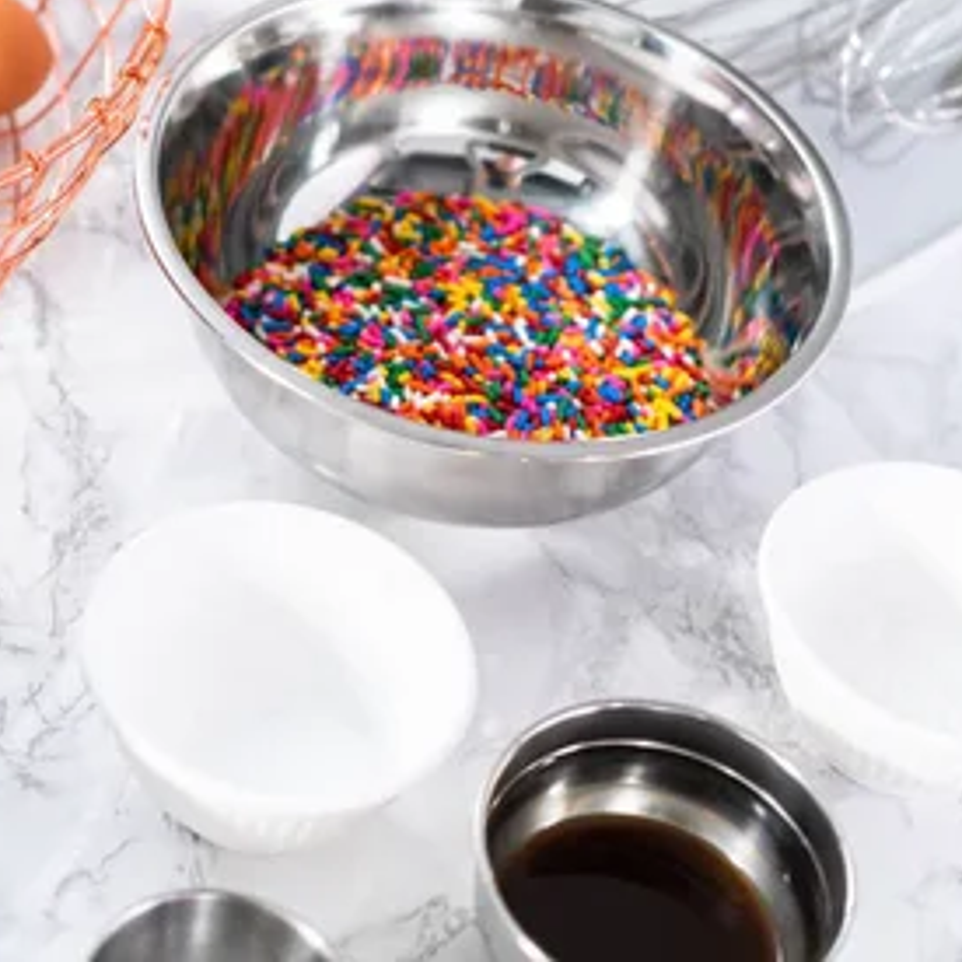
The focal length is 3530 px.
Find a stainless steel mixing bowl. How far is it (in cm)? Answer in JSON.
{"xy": [515, 141], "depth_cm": 102.7}
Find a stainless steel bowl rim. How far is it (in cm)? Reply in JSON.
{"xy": [449, 439], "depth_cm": 85.8}
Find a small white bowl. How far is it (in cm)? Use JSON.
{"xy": [274, 669], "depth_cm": 87.0}
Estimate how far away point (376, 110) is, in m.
1.02
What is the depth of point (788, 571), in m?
0.89
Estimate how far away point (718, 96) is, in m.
0.99
